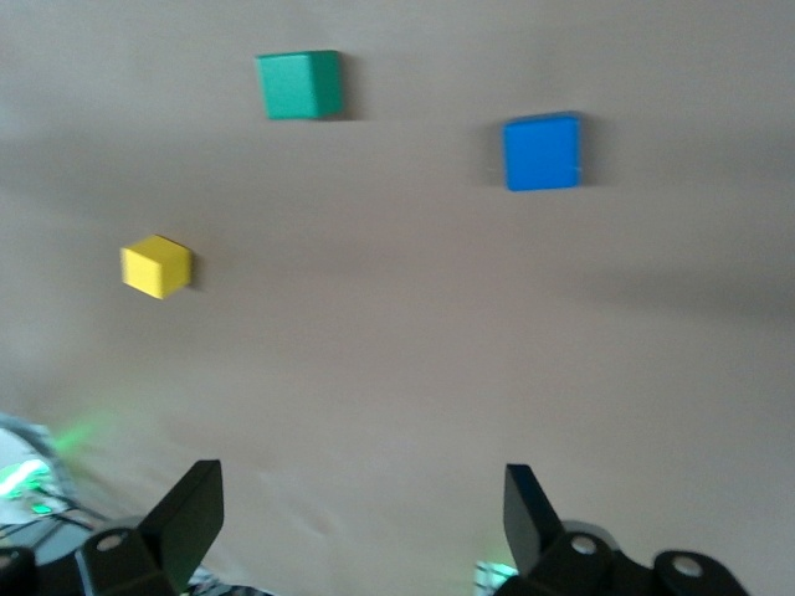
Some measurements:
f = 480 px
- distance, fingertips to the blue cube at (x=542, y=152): 273 mm.
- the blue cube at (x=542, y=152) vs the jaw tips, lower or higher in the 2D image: Higher.
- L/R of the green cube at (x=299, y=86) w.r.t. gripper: Left.
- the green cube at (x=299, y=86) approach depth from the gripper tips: 243 mm.
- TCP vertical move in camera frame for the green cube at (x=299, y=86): Up.
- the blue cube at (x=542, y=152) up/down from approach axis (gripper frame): 145 mm up.
